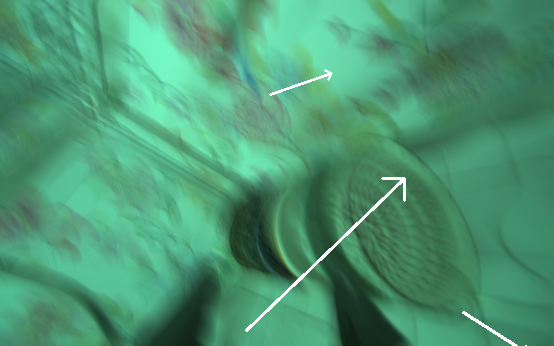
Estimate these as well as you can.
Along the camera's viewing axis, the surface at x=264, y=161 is twenty-one inches out.
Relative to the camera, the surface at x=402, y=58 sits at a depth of ten inches.
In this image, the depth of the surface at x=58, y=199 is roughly twenty-one inches.
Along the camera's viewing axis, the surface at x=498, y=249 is six inches out.
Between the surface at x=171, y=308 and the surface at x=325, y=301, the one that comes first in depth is the surface at x=171, y=308.
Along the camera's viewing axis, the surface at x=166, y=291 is twenty-five inches out.
